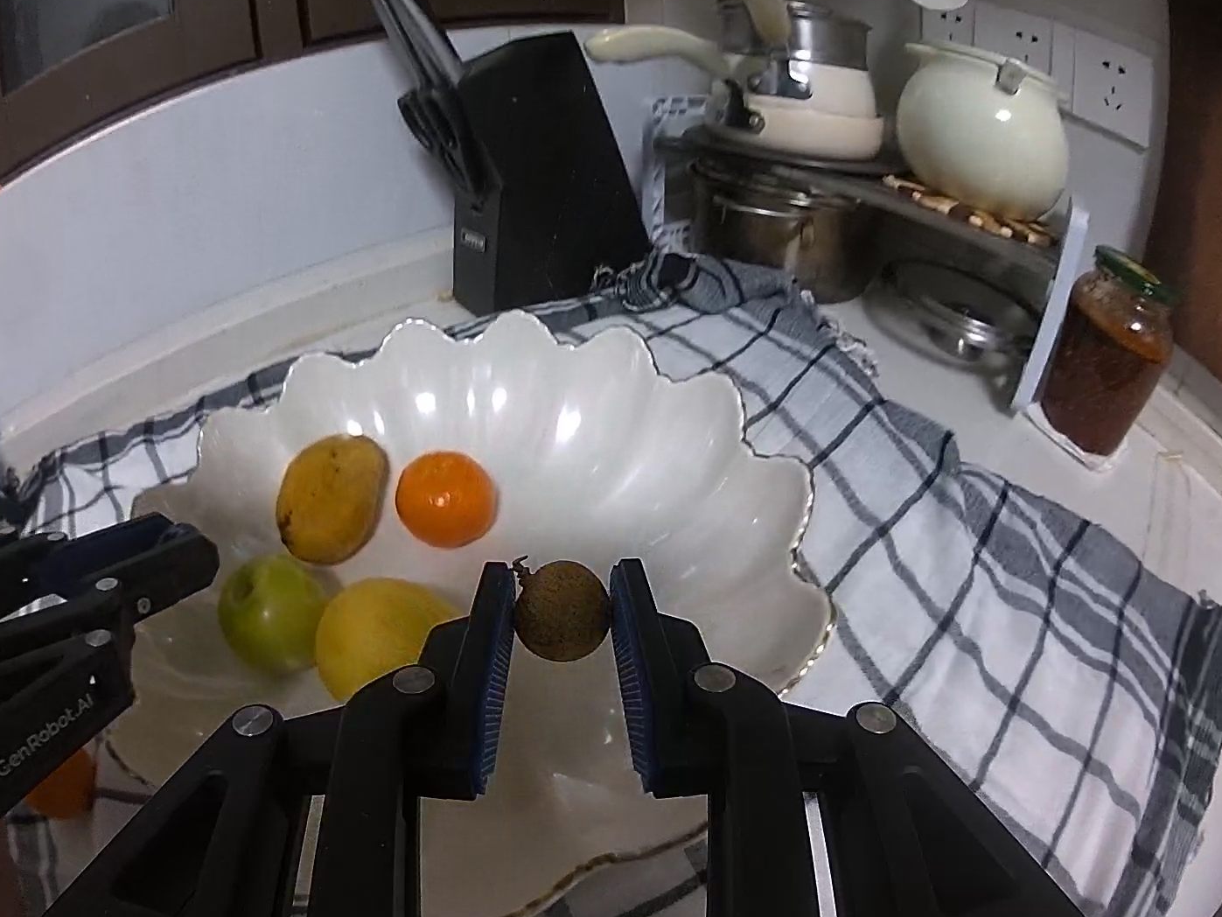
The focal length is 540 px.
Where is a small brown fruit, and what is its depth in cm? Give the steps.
Pixel: (560, 608)
Endpoints: (561, 560), (561, 661)
Size in pixels = 661 - 560 = 101 px
Real size ~ 2.2 cm
Distance = focal length * real size / size in pixels = 540 * 2.2 / 101 = 11.8 cm
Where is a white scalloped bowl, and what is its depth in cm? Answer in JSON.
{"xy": [608, 458], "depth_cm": 26.9}
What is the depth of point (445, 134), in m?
0.34
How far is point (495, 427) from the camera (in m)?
0.29
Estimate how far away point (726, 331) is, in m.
0.40
